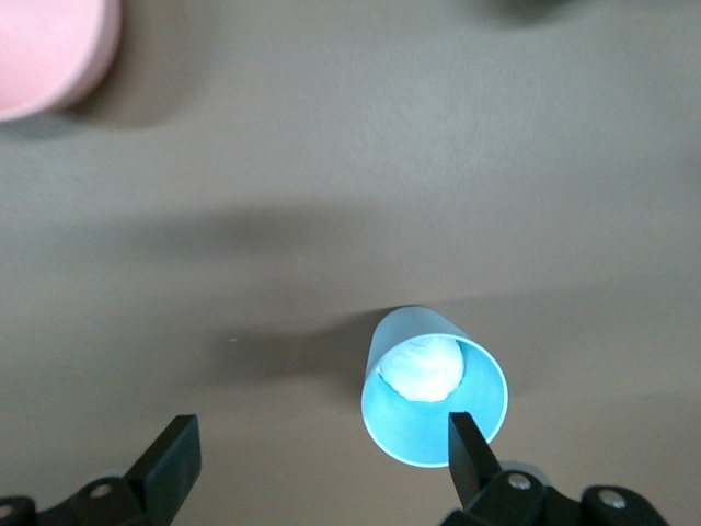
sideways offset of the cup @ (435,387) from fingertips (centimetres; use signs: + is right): +6.4
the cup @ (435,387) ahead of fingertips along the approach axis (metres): 0.104
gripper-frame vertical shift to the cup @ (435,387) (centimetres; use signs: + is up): -3.1
